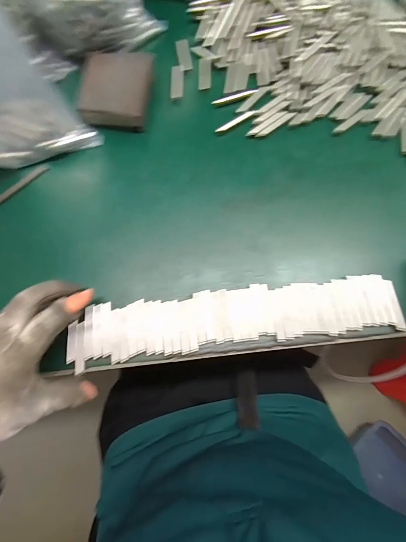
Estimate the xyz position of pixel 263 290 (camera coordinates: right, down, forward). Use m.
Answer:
(0.058, 0.019, 0.272)

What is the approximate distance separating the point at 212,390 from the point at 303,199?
308 mm

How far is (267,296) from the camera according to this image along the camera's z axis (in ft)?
0.890

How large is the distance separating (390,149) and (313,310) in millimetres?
213

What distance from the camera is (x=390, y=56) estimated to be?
34.4 centimetres

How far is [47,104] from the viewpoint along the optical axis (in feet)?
0.965

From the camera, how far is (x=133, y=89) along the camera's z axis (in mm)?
310

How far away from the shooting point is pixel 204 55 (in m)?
0.353

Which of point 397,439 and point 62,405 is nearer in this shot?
point 62,405

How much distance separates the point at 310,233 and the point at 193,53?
269mm

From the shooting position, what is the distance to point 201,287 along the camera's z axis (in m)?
0.278

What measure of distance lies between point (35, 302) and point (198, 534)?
207mm

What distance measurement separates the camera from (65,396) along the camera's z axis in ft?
0.745

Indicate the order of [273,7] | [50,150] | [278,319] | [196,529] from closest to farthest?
1. [196,529]
2. [278,319]
3. [50,150]
4. [273,7]

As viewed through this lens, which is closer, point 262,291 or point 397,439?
point 262,291

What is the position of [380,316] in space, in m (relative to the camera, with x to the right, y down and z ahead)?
(0.165, 0.042, 0.265)

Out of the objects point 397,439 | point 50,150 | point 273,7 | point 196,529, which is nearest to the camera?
point 196,529

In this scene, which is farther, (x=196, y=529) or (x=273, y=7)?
(x=273, y=7)

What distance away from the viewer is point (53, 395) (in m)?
0.222

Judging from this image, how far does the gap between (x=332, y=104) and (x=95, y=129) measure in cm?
27.2

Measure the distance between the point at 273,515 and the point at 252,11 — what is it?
511mm

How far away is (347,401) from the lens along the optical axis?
958mm

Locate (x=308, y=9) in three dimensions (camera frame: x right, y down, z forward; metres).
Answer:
(0.131, -0.325, 0.355)
